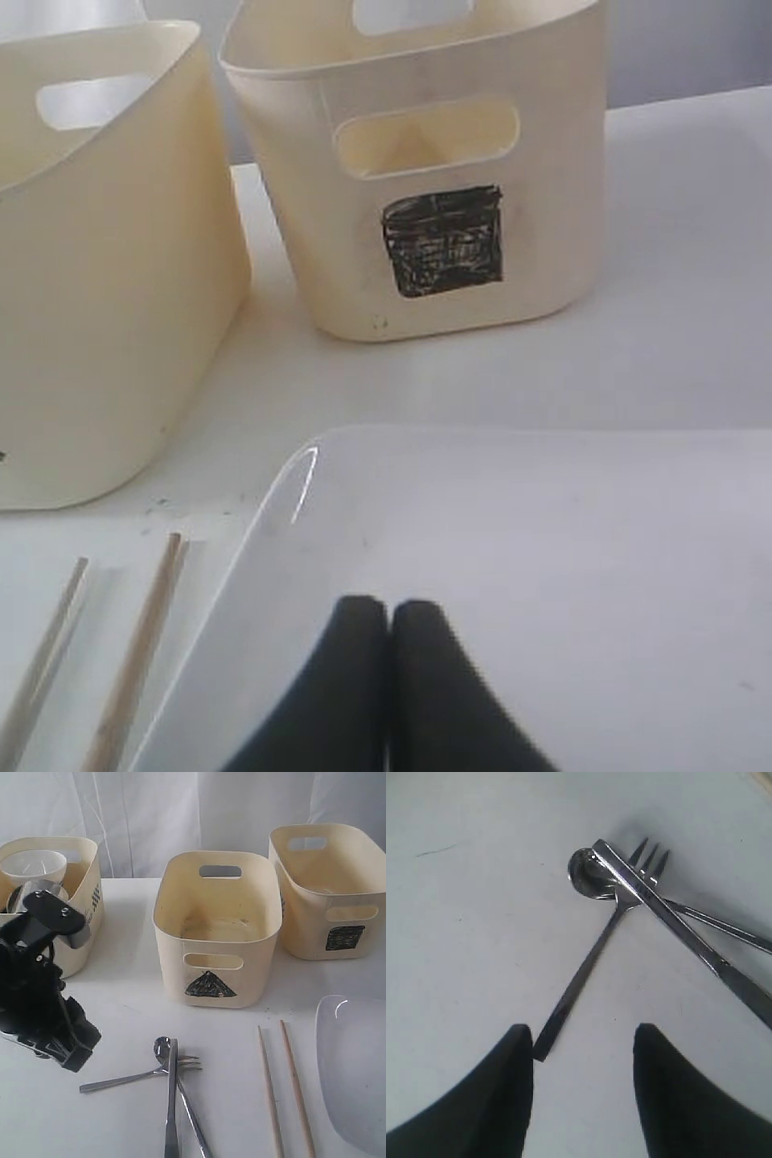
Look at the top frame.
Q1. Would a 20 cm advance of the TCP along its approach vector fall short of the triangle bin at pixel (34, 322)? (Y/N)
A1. Y

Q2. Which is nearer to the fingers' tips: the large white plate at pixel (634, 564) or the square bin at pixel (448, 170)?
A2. the large white plate

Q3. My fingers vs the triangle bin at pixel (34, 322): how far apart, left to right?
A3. left 13.1 cm

